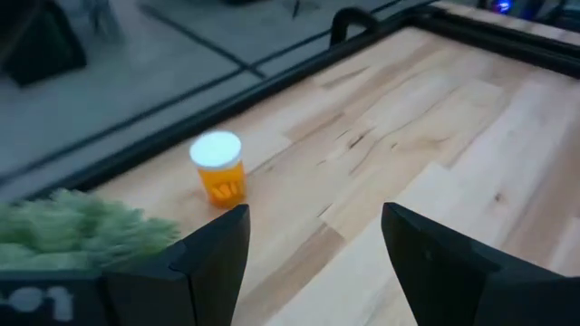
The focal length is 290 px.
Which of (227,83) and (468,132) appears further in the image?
(227,83)

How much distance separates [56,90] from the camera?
1.943 meters

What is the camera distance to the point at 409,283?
3.37 inches

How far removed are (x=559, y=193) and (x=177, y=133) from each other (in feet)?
1.410

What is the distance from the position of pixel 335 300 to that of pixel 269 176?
14.5 cm

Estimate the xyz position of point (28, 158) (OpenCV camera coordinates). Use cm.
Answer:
(-137.6, -4.2, 151.4)

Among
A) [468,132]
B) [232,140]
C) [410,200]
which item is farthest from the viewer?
[468,132]

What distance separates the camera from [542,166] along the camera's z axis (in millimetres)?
329

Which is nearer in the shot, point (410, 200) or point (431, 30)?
point (410, 200)

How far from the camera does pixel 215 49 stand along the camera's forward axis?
2.292 metres

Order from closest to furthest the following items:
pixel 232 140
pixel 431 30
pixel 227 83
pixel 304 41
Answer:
pixel 232 140
pixel 431 30
pixel 227 83
pixel 304 41

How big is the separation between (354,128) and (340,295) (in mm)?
213

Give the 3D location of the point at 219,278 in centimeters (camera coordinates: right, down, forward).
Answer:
(-1.9, 2.9, 7.5)

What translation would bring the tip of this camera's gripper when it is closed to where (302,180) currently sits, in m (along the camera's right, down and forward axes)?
(0.001, -0.003, 0.209)

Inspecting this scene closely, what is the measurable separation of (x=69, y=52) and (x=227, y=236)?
2618mm

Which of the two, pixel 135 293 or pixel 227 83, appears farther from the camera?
pixel 227 83

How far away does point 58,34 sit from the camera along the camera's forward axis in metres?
1.938

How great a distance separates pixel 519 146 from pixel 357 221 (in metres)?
0.236

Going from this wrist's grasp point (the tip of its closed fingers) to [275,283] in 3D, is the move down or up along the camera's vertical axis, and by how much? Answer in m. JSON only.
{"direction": "down", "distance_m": 0.078}

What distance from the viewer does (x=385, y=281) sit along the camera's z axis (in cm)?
24.2

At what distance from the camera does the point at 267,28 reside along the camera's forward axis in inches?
100.26

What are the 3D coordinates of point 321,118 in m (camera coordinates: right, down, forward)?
(0.039, -0.064, 0.393)

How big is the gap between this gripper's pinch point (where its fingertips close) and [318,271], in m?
0.156

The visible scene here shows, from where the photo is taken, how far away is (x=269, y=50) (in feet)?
7.417

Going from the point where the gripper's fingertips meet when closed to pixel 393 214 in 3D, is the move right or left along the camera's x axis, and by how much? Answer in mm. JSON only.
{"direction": "right", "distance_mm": 23}

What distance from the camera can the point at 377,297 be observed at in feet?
0.767

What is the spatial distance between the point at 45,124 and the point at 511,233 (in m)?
2.207
